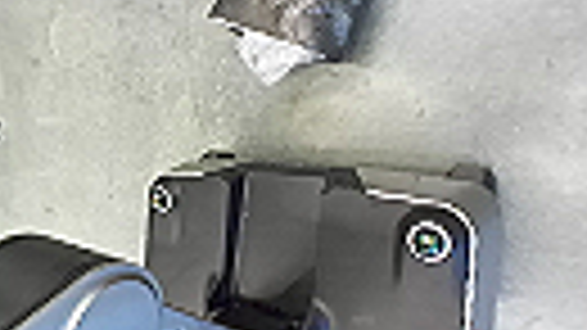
[request] Measure the spot at pixel (124, 74) to the spot at pixel (182, 142), straight line. Answer in millimeters. Roughly is fine. Digits only.
[reply] 326
[request] What depth would a depth sensor at the camera report for the spot at pixel (562, 115) (millimeters)? Roughly is fine. Digits only.
[reply] 726
[request] For the spot at pixel (431, 51) and the spot at pixel (124, 74), which is farther from the camera?
[reply] spot at pixel (124, 74)
[request] How much distance separates the camera from the spot at pixel (485, 70) (millimeters)? Roughly is fine. Digits only.
[reply] 770
